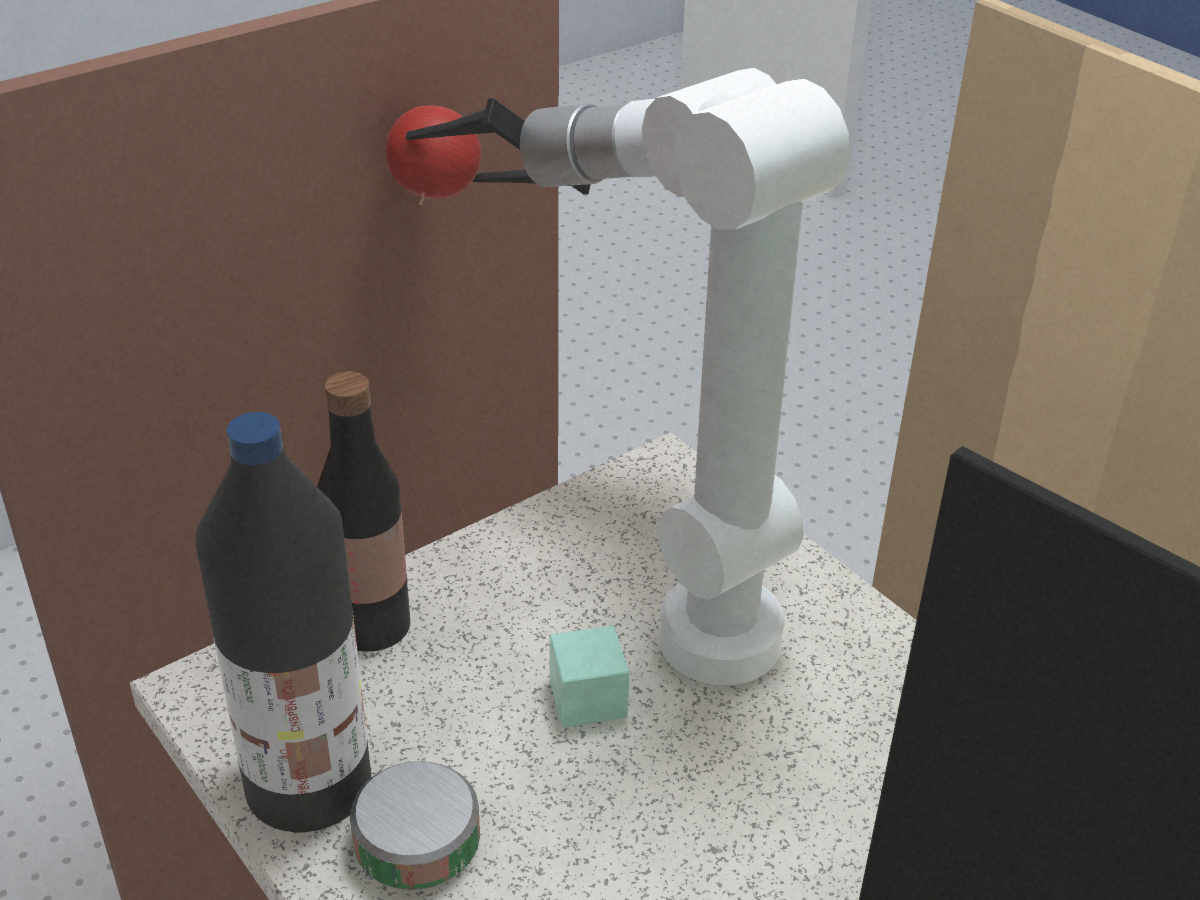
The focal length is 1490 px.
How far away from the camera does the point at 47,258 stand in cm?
111.3

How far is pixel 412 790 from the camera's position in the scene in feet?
3.27

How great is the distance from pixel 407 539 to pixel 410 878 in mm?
584

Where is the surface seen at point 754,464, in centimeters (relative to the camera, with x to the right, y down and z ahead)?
(10.6, 1.0, 102.0)

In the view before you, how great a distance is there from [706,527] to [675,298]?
6.397 feet

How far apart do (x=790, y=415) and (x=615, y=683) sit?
5.360 feet

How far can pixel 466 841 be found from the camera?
3.193ft

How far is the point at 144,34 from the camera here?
3124 mm

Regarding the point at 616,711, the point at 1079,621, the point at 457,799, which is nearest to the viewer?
the point at 1079,621

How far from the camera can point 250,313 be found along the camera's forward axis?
49.32 inches

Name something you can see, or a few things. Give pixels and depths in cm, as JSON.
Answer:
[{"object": "can", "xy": [415, 825], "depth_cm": 97.5}]

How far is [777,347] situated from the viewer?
96.8 cm

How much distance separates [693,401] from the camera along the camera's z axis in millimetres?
2685

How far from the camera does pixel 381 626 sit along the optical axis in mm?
1134

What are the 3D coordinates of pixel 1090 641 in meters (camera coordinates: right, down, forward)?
(0.188, 0.073, 0.570)

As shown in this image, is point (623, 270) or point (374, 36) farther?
point (623, 270)

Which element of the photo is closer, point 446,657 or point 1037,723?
point 1037,723

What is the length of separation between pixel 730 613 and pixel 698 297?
75.22 inches
